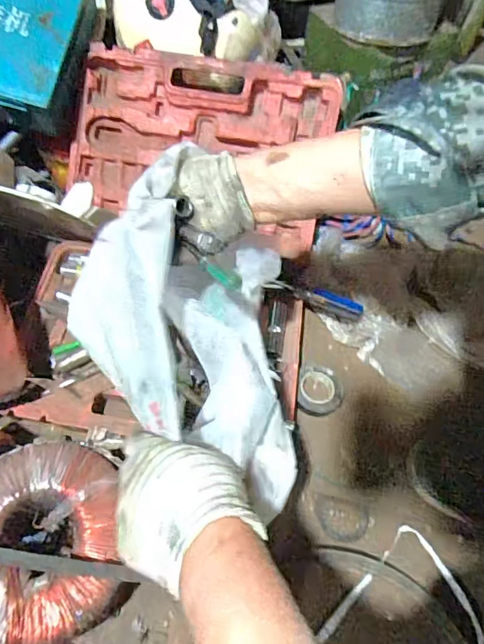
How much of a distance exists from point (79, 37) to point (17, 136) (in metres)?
0.18

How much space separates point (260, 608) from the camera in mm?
244

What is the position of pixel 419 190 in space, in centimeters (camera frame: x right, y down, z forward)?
(12.3, -9.5, 32.8)

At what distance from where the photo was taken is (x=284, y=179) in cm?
36.5

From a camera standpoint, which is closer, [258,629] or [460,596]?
[258,629]

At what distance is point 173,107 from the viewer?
0.65 metres

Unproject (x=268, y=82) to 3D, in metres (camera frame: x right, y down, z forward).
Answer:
(0.035, -0.344, 0.631)

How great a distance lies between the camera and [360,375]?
0.65 metres

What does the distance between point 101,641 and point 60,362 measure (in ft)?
1.03

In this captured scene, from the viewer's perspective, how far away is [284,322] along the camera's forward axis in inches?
24.79

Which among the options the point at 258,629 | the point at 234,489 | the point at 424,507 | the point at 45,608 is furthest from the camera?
the point at 424,507

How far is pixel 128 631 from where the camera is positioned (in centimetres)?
47.4

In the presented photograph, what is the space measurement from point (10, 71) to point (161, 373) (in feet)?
1.54

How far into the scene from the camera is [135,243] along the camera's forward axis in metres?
0.38

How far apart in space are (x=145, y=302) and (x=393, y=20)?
74.5 cm

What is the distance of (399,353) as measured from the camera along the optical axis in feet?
2.18

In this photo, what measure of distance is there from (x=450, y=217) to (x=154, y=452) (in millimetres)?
276

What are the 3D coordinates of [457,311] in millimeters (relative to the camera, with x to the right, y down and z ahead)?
(310, -18, 696)

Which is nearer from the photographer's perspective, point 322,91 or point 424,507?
point 424,507

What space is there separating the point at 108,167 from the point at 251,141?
222mm

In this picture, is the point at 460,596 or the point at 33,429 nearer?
the point at 460,596

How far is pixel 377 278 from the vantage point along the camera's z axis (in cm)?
71.3

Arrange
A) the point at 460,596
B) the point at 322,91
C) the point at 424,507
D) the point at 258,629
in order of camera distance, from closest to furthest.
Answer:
the point at 258,629
the point at 460,596
the point at 424,507
the point at 322,91
